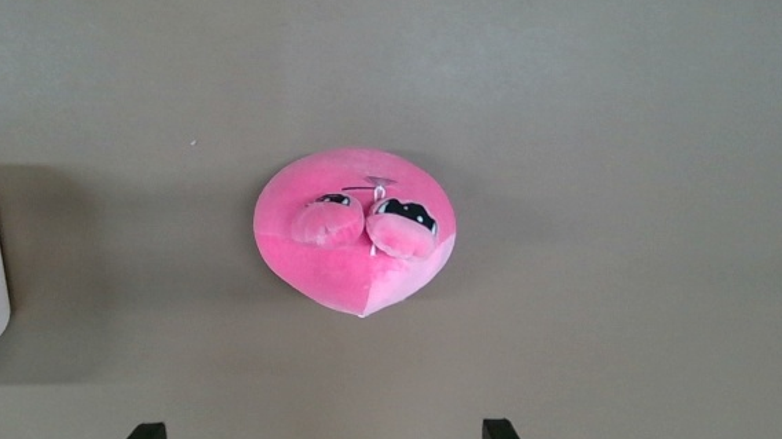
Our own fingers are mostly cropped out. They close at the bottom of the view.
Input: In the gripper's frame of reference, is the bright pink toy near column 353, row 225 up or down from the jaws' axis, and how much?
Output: It's 0.04 m up in the gripper's frame.
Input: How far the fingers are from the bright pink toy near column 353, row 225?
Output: 0.23 m in a straight line.
